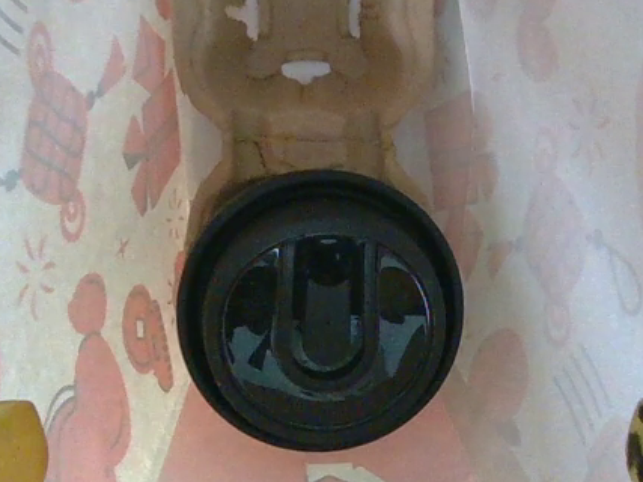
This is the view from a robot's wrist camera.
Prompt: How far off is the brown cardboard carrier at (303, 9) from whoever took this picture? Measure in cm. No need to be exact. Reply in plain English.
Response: In camera coordinates, the brown cardboard carrier at (303, 9) has a depth of 27 centimetres.

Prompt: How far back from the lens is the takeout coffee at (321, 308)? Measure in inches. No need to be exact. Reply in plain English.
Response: From where the picture was taken, the takeout coffee at (321, 308) is about 7 inches away.

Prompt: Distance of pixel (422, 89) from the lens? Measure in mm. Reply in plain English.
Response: Pixel (422, 89) has a depth from the camera of 244 millimetres.

